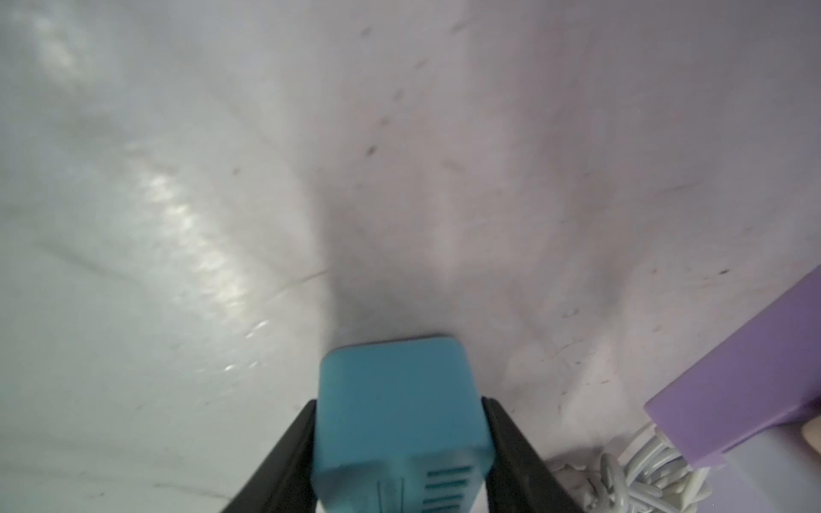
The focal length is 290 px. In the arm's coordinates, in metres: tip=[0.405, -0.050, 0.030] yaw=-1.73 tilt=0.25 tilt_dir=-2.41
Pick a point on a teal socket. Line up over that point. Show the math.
Teal socket: at (396, 390)
Where the gripper would land: (406, 414)
Offset right in the picture ≈ -0.004 m
Offset up in the picture ≈ 0.018 m
Picture right, in the arm's axes = (cos(yaw), sin(yaw)) = (cos(-1.73), sin(-1.73)) = (-0.159, -0.987)
Picture up, in the arm's axes = (-sin(yaw), cos(yaw)) = (0.987, -0.159)
Move = offset right × picture right + offset up × picture up = -0.004 × (-0.159, -0.987) + 0.018 × (0.987, -0.159) = (0.018, 0.001) m
Goal = tip + move = (0.405, -0.050) + (0.018, 0.001) = (0.423, -0.049) m
Length of the move = √(0.018² + 0.001²) = 0.018 m
Lined up to begin with (within 0.02 m)? 0.018 < 0.02, so yes
